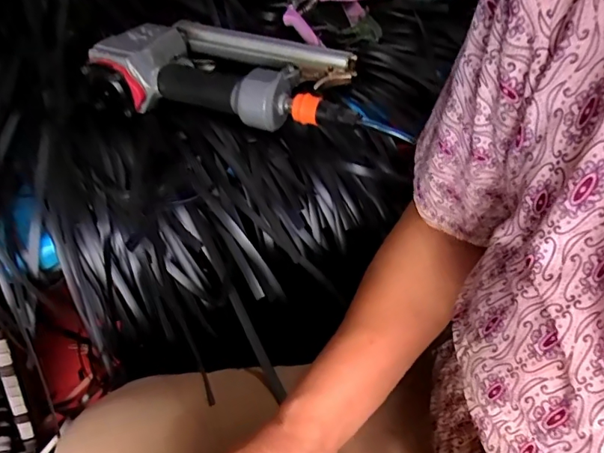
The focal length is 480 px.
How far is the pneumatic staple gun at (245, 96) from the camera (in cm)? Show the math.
Opposite edges: (101, 41), (349, 77)
Real span ≈ 25.4 cm
Span in the image = √((349 − 101)² + (77 − 41)²) = 251 px
Depth = focal length × real span ÷ span in the image = 480 × 25.4 ÷ 251 = 48.6 cm
